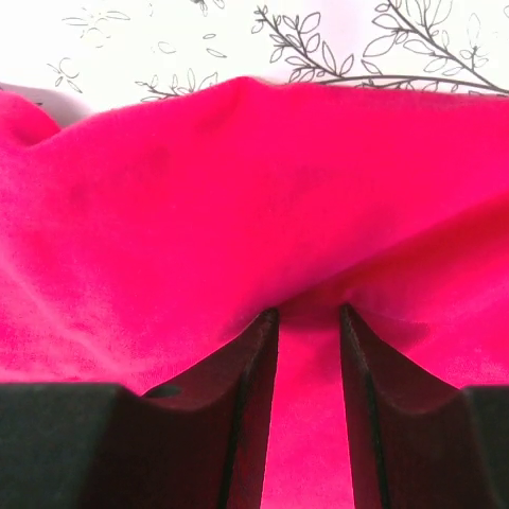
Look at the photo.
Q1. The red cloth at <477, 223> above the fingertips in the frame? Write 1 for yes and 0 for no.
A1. 1.

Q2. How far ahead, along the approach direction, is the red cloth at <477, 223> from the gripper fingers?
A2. 0.008 metres or so.

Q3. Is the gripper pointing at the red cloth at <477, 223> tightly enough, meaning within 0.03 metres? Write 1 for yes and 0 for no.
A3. 0

